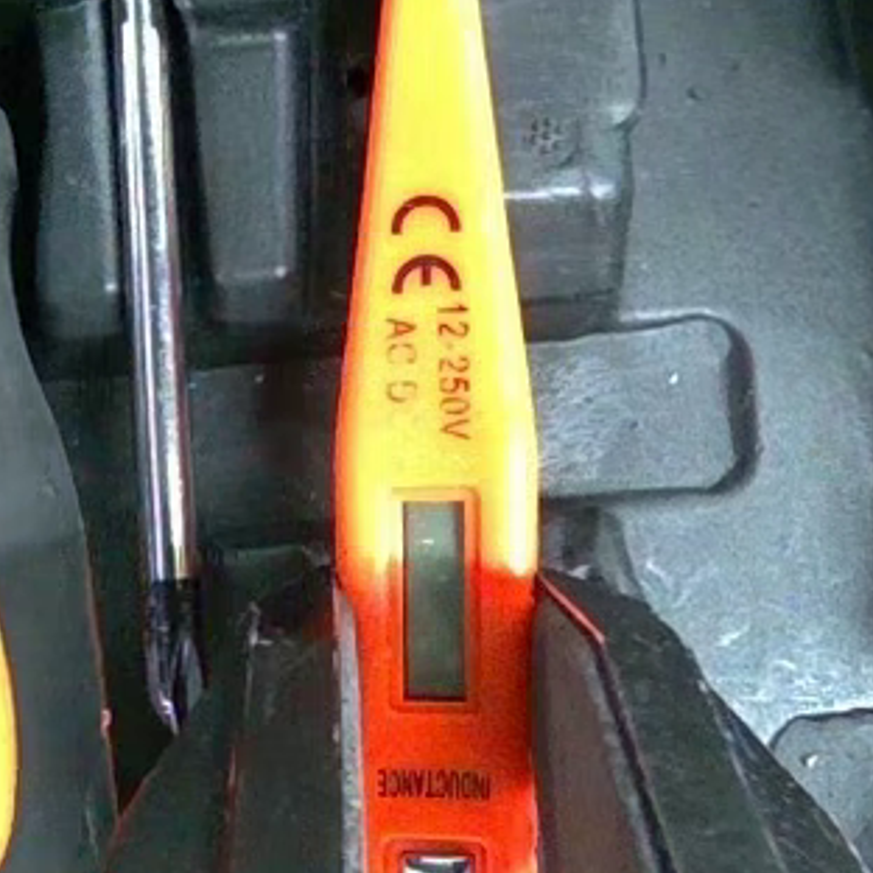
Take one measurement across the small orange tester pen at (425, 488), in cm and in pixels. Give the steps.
Real size ≈ 1.7 cm
Opposite edges: (337, 488), (535, 488)
Size in pixels = 535 - 337 = 198 px
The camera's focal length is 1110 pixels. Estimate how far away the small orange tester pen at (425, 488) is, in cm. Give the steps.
Depth = focal length * real size / size in pixels = 1110 * 1.7 / 198 = 9.5 cm
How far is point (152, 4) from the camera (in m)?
0.099
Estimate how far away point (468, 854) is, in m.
0.093
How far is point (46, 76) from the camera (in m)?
0.100
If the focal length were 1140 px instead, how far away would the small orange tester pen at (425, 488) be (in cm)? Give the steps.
Depth = focal length * real size / size in pixels = 1140 * 1.7 / 198 = 9.8 cm
